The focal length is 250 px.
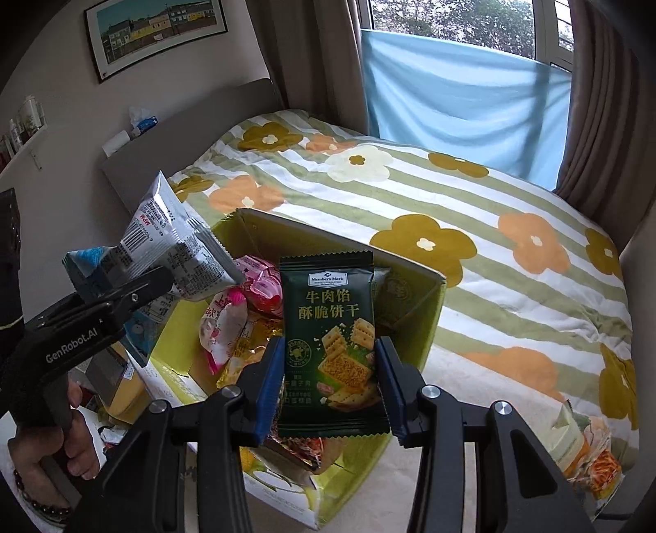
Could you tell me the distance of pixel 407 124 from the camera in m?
1.170

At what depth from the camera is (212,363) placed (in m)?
0.289

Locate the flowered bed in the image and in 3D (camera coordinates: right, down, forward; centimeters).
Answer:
(511, 212), at (63.8, -23.8, 68.3)

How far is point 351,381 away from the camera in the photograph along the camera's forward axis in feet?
0.368

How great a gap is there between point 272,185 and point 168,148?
1.968 feet

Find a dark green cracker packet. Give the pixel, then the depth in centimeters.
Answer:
(333, 349), 11.7 centimeters

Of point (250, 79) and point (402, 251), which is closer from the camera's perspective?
point (402, 251)

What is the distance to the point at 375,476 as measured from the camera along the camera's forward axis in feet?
0.732

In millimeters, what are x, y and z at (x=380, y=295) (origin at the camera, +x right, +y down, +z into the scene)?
(64, 18, 303)

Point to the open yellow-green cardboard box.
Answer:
(425,319)

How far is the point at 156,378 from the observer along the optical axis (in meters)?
0.219

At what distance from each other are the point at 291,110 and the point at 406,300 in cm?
139.0

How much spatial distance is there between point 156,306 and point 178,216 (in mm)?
72

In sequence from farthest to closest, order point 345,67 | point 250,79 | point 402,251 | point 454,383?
1. point 250,79
2. point 345,67
3. point 402,251
4. point 454,383

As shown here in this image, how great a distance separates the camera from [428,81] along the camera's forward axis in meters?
0.905

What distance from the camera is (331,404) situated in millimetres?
109

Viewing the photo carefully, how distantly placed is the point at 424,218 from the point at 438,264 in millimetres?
187

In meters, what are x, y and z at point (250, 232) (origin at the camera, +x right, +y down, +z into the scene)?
(-0.121, -0.075, 0.373)

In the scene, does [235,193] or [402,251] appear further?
[235,193]

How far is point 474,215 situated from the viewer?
0.704 metres
